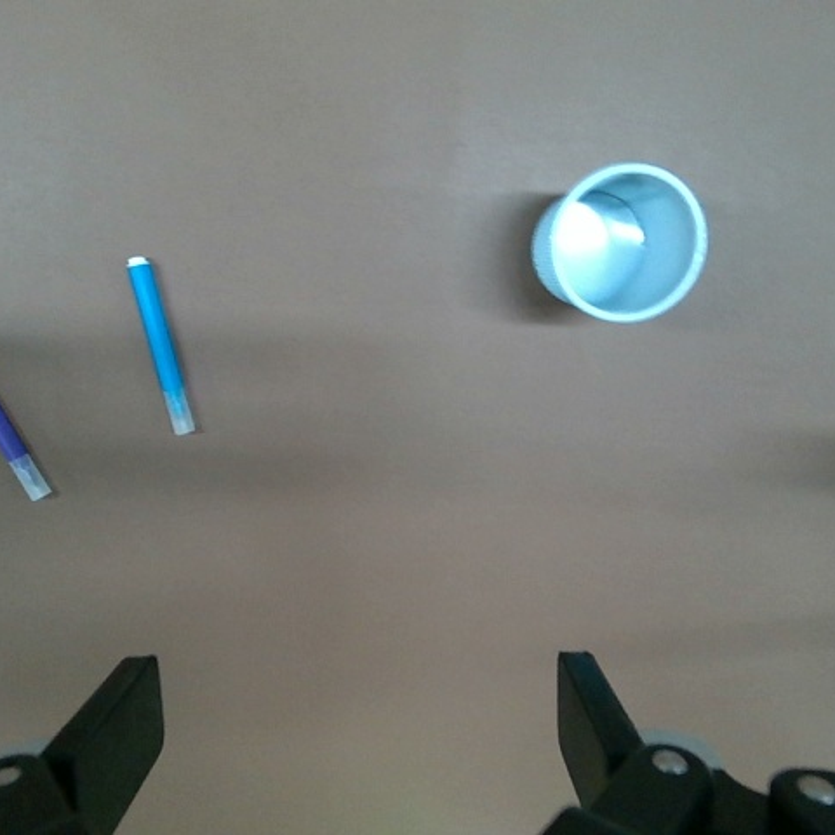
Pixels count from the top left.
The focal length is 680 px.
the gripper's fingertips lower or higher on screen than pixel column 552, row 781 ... higher
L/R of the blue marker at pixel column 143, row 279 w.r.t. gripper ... left
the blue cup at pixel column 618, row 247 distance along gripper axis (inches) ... 12.8
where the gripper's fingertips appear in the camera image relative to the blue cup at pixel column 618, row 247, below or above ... below
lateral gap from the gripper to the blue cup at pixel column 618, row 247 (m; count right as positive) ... 0.165
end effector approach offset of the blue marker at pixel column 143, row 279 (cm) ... 33.1
